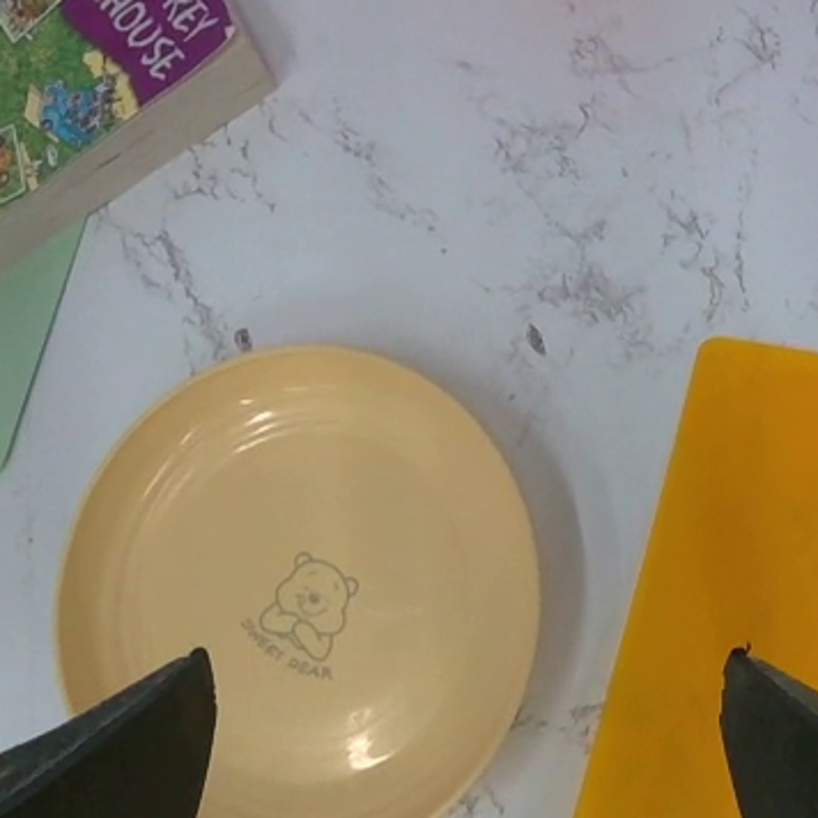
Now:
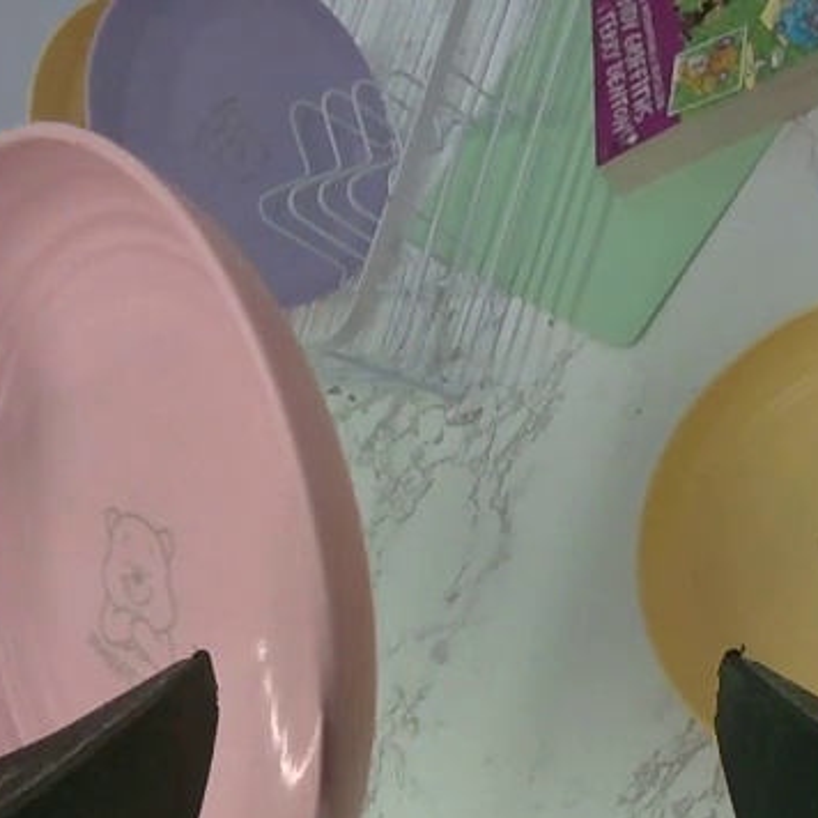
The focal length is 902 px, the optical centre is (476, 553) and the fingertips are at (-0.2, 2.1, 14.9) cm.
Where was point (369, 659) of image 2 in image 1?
out of view
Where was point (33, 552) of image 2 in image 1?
out of view
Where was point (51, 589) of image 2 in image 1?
out of view
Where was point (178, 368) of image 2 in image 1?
out of view
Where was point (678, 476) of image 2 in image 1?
[85, 602]
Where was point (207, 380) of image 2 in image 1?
out of view
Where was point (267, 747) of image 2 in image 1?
out of view
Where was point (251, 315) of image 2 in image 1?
out of view
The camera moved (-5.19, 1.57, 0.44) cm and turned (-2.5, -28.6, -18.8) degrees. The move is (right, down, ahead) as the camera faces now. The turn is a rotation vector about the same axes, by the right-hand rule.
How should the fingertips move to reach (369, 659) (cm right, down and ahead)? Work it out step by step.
Same point in image 1: out of view, so can't triangulate
Depth by eye ~ 15.3 cm
Right of the camera = (x - centre x) * depth / focal length = (369 - 476) * 15.3 / 902 = -1.8 cm
Down from the camera = (y - centre y) * depth / focal length = (659 - 553) * 15.3 / 902 = 1.8 cm
Offset = (right, down, depth) - fingertips = (-1.8, 1.8, 15.3) - (-0.2, 2.1, 14.9) = (-1.6, -0.3, 0.4) cm
If I closed now, would that point be between the fingertips? yes
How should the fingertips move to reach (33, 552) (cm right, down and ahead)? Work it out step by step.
Same point in image 1: out of view, so can't triangulate
Depth by eye ~ 24.6 cm
Right of the camera = (x - centre x) * depth / focal length = (33 - 476) * 24.6 / 902 = -12.1 cm
Down from the camera = (y - centre y) * depth / focal length = (552 - 553) * 24.6 / 902 = 0.0 cm
Offset = (right, down, depth) - fingertips = (-12.1, 0.0, 24.6) - (-0.2, 2.1, 14.9) = (-11.9, -2.1, 9.7) cm
If I closed now, would that point be between the fingertips? no
